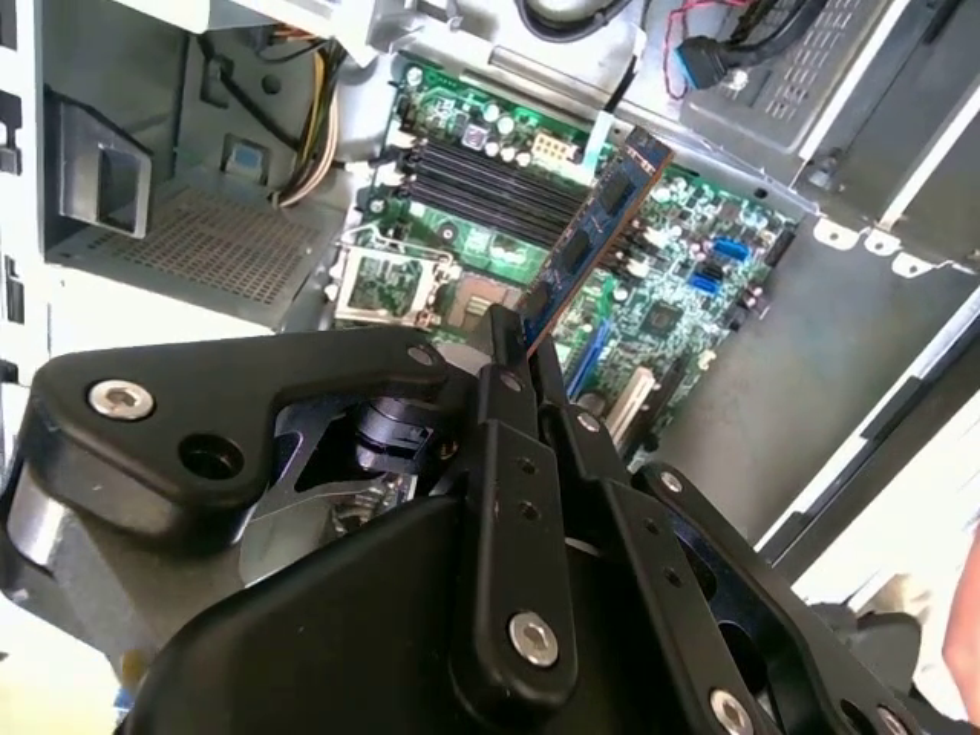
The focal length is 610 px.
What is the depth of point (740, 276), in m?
0.373
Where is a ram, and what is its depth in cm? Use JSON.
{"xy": [605, 215], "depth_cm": 13.1}
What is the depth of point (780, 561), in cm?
28.0
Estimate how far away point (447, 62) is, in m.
0.316
